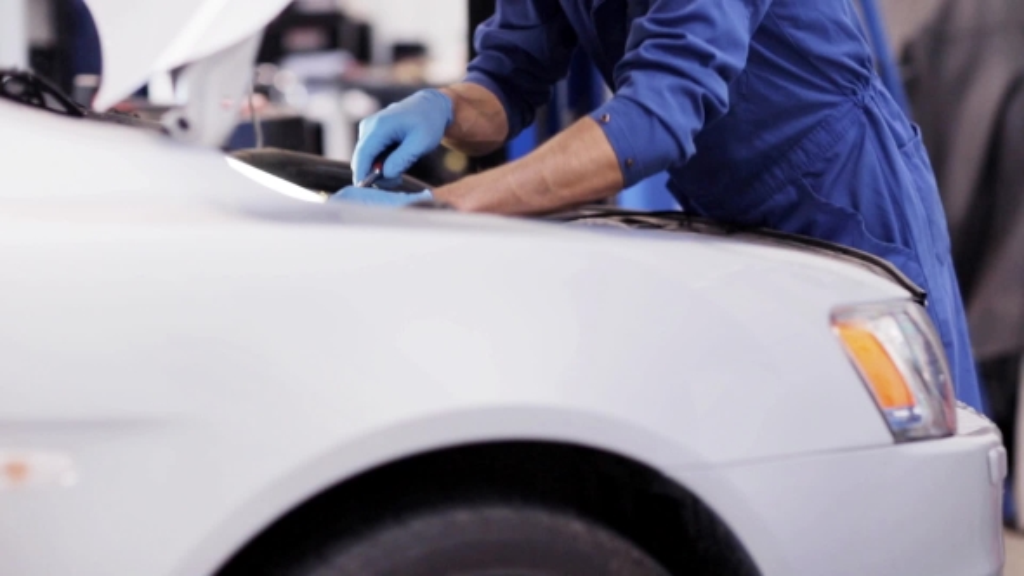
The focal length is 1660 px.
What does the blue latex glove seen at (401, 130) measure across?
10 centimeters
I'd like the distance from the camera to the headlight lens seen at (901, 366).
202 centimeters
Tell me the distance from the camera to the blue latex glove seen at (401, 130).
270 centimeters
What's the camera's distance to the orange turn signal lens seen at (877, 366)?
200 centimeters
